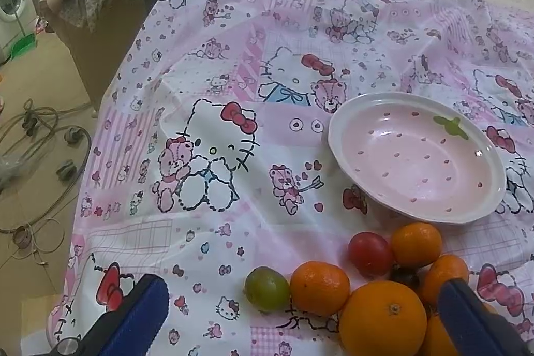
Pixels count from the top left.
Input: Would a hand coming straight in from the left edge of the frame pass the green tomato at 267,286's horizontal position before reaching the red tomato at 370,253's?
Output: Yes.
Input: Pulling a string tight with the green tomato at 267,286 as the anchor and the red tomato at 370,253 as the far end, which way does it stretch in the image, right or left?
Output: Right.
